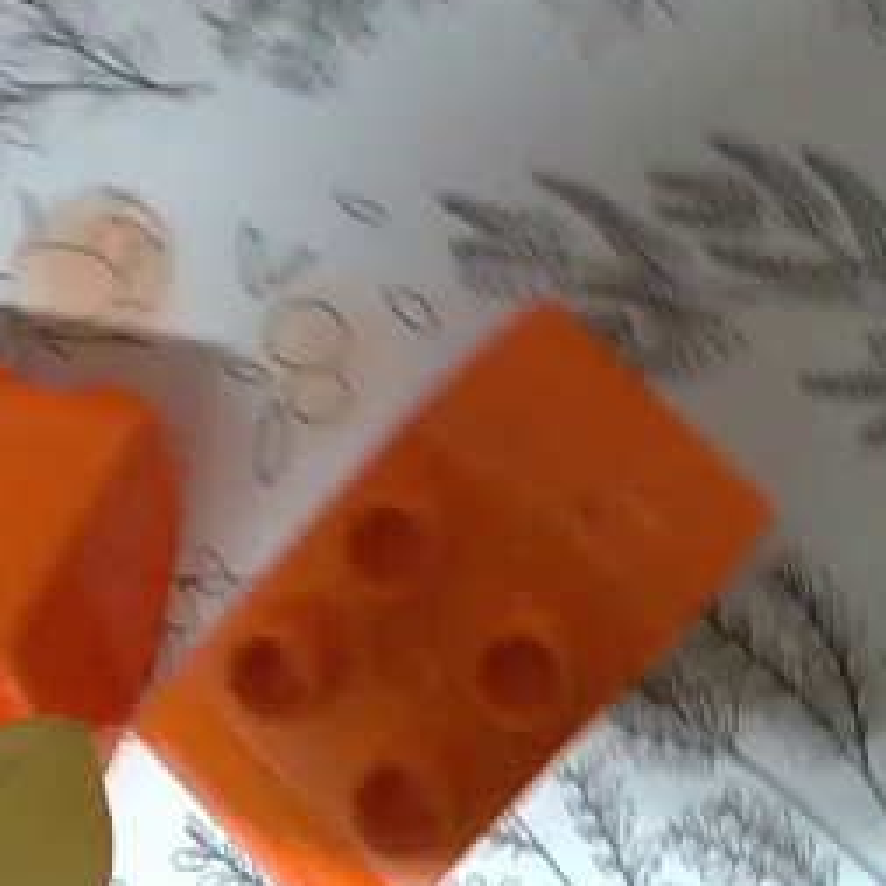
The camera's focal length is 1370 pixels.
Q: I'd like to know the width of the orange brick.
A: 3.0 cm
Q: Length of the orange brick (longest side)?
A: 5.8 cm
